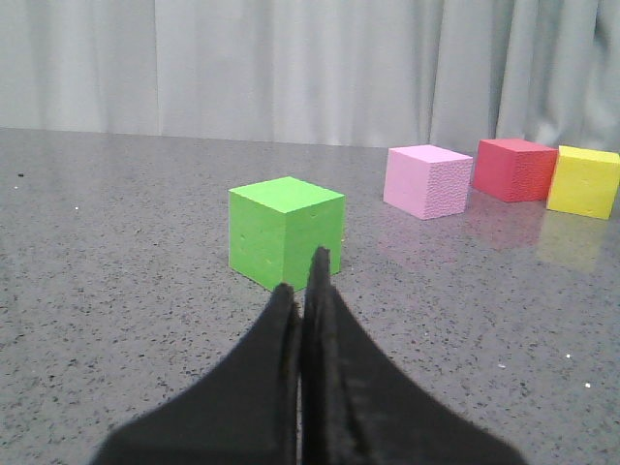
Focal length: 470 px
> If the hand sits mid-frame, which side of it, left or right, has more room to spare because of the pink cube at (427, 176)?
left
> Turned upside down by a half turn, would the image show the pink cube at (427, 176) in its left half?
yes
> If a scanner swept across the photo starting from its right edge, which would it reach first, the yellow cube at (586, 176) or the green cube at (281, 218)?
the yellow cube
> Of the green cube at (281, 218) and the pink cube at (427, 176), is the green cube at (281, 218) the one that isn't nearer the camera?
no
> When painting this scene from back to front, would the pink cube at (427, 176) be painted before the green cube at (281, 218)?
yes
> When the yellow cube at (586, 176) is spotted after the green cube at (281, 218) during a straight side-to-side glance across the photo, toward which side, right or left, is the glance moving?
right
